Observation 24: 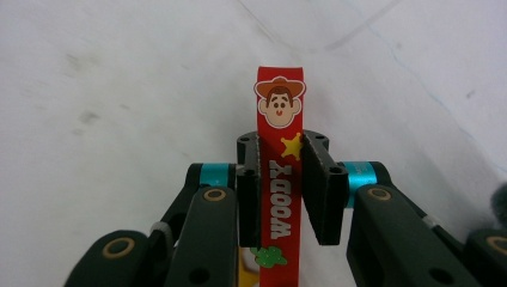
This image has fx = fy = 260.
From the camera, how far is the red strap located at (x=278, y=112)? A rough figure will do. 9 centimeters
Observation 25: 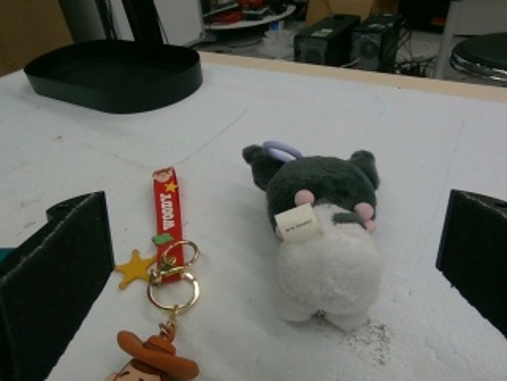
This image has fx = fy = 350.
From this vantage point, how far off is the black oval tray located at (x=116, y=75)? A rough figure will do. 51 centimeters
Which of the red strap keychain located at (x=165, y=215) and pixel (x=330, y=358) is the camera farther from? The red strap keychain located at (x=165, y=215)
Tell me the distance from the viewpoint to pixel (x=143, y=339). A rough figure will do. 18 centimeters
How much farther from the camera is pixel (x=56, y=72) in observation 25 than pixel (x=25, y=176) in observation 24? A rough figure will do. 40 centimeters
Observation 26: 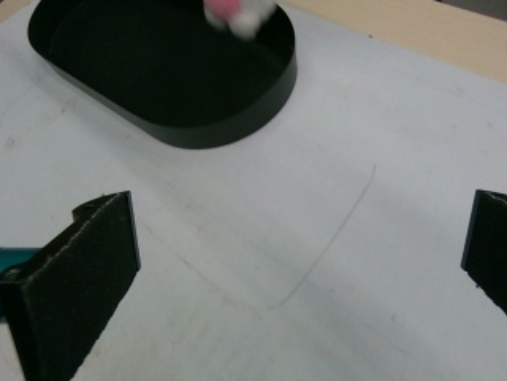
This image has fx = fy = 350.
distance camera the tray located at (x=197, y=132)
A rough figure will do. 25 centimeters
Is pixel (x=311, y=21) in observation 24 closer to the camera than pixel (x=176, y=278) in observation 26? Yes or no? Yes
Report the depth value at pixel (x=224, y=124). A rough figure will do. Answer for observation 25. 36 centimeters
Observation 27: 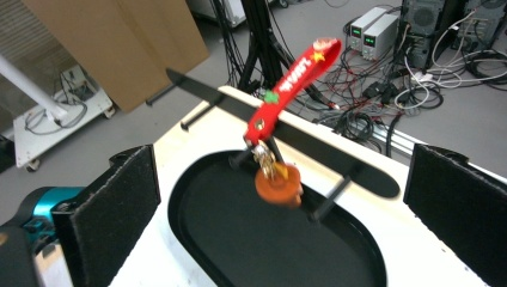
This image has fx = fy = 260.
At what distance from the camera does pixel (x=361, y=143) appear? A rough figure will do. 111 centimeters
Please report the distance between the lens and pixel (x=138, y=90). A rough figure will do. 172 centimeters
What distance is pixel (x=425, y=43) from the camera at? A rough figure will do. 115 centimeters
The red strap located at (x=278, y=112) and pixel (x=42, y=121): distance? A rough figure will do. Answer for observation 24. 13 centimeters
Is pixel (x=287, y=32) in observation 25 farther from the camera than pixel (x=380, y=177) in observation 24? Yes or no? Yes
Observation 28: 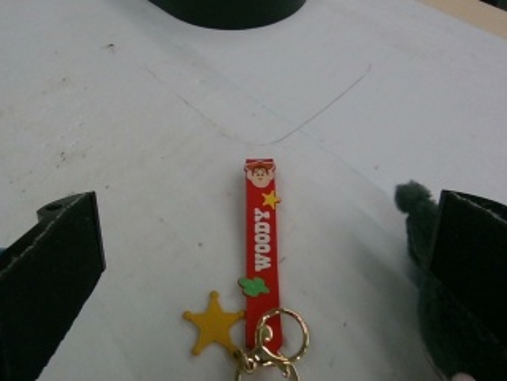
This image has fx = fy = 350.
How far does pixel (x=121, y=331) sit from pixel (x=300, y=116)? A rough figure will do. 17 centimeters
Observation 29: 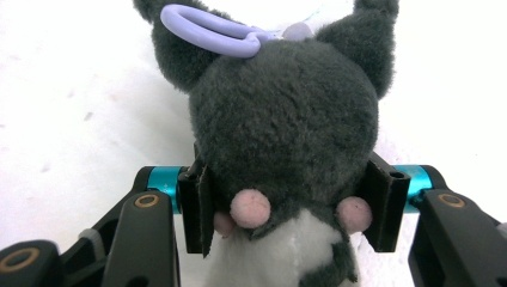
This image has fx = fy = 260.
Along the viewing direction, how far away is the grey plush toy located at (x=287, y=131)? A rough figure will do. 5 centimeters
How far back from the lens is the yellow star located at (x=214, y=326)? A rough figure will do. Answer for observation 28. 16 centimeters
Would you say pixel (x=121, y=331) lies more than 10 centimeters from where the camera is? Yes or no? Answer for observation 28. Yes
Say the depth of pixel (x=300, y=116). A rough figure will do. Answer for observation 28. 24 centimeters
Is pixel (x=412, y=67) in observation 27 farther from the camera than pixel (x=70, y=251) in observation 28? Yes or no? Yes
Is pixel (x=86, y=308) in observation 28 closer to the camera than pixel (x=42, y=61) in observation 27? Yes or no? Yes
